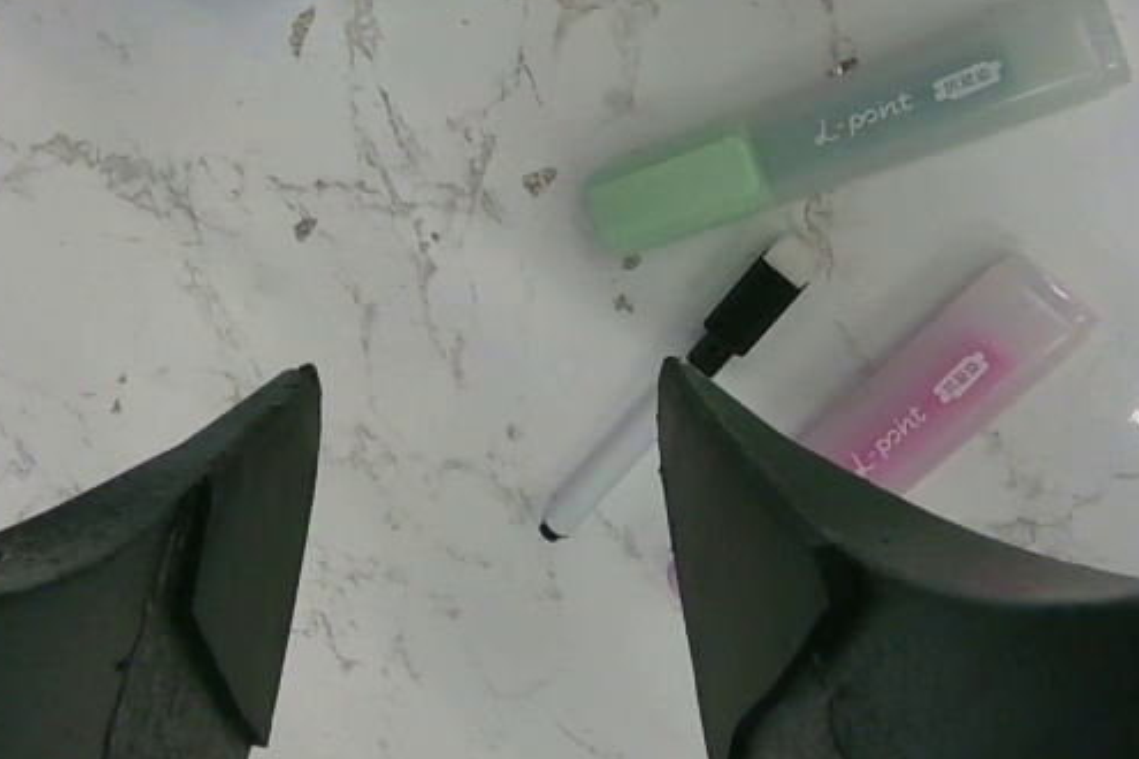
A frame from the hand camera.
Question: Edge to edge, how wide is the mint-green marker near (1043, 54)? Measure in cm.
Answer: Close to 2.1 centimetres.

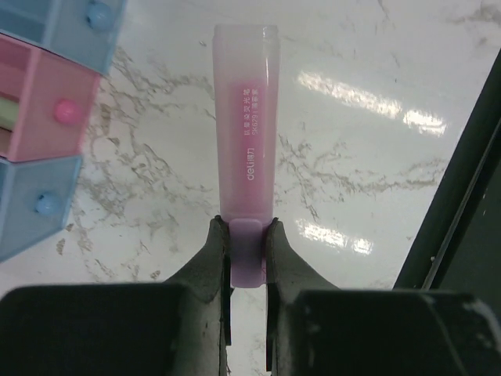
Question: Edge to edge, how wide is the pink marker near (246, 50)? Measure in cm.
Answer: Close to 2.4 centimetres.

